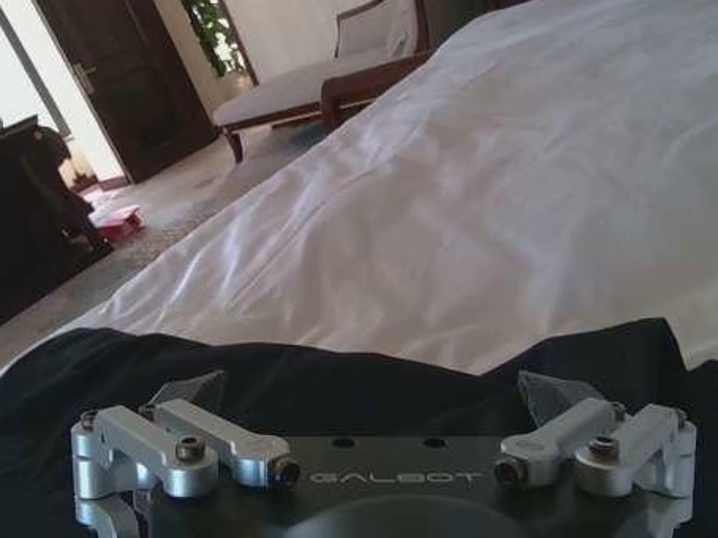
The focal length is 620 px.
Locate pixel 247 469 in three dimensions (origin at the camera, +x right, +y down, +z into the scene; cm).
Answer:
(-2.2, 4.0, 12.5)

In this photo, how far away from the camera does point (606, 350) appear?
0.321 meters

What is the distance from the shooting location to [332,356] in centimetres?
38.3

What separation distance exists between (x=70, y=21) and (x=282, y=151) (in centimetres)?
202.7

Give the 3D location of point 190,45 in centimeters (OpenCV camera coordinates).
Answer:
(-143.3, -190.5, 514.5)

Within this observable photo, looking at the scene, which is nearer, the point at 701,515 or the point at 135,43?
the point at 701,515

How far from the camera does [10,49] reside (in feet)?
15.790

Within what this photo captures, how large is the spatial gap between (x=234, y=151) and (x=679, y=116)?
3820 mm

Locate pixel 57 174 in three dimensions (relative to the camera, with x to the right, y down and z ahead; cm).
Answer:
(-169.1, -52.9, 340.3)

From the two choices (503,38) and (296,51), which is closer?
(503,38)

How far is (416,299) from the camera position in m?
0.487

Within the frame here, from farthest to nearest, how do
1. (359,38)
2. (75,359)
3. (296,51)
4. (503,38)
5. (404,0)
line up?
(296,51) > (359,38) > (404,0) > (503,38) > (75,359)

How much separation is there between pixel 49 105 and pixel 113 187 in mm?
854

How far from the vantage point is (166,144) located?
16.535 feet

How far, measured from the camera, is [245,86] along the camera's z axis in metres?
5.246

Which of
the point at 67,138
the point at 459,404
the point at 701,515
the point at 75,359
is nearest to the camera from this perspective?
the point at 701,515

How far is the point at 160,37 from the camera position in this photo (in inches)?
195.89

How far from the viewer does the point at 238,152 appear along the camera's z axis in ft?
13.635

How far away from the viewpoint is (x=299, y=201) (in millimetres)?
786

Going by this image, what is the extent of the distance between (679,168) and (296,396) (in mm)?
355

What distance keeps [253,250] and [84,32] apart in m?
4.666

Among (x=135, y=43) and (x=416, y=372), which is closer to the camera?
(x=416, y=372)

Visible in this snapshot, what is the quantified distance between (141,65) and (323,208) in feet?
15.670
